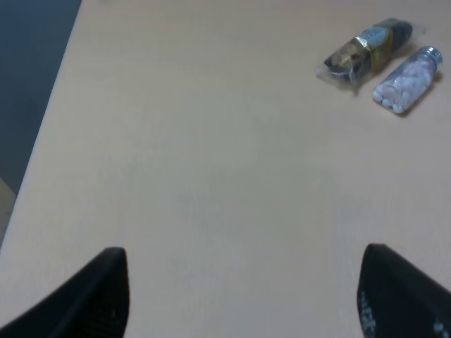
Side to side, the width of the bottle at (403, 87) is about 4.3 centimetres.
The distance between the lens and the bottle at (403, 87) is 49.3 centimetres.
